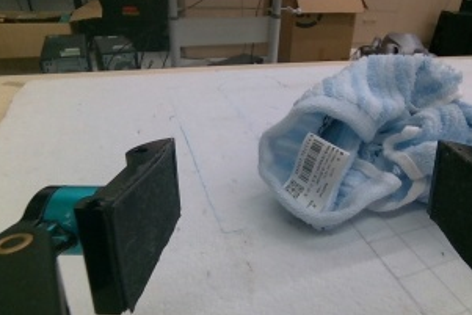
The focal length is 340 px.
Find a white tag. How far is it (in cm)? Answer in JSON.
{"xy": [320, 162], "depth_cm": 17.8}
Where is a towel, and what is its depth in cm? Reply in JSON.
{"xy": [348, 148], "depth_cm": 18.3}
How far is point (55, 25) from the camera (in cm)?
186.9
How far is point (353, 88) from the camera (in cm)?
19.0
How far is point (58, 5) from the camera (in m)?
2.283
